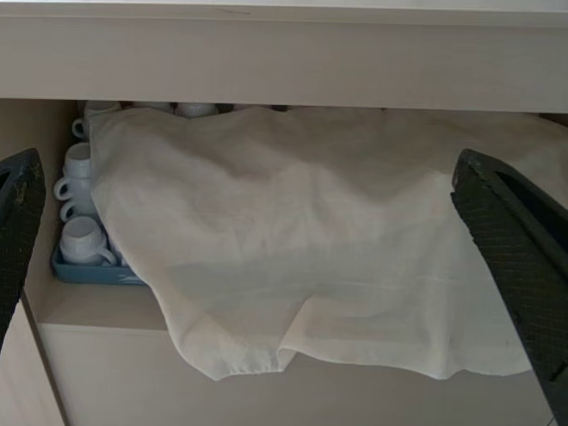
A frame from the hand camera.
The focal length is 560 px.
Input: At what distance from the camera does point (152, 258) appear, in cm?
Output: 80.6 cm
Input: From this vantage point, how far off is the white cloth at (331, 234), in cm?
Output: 81.6 cm
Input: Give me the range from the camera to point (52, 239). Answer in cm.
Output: 84.4 cm
